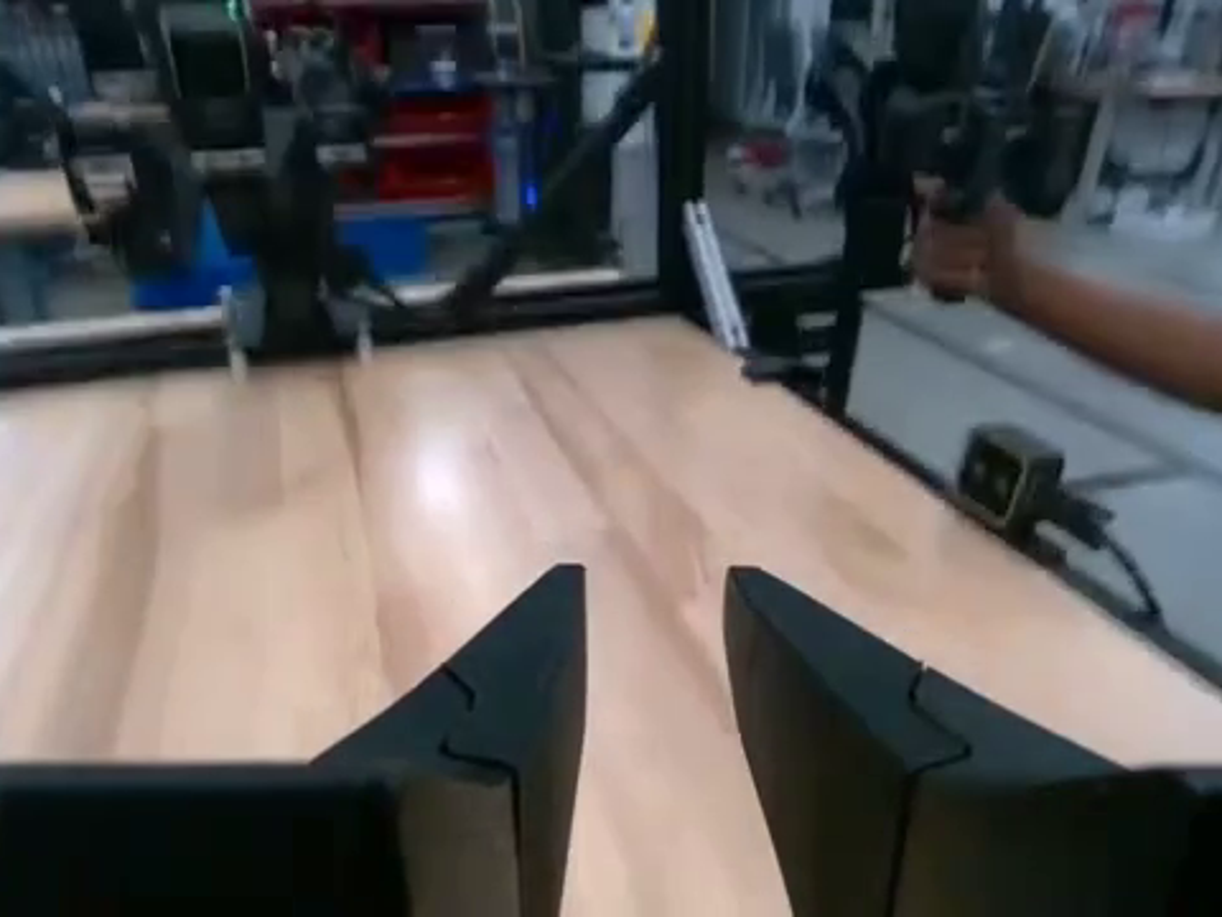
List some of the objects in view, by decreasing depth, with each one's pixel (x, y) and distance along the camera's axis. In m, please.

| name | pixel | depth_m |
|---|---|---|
| computer monitor | [212, 67] | 0.508 |
| black square camera | [1006, 475] | 0.459 |

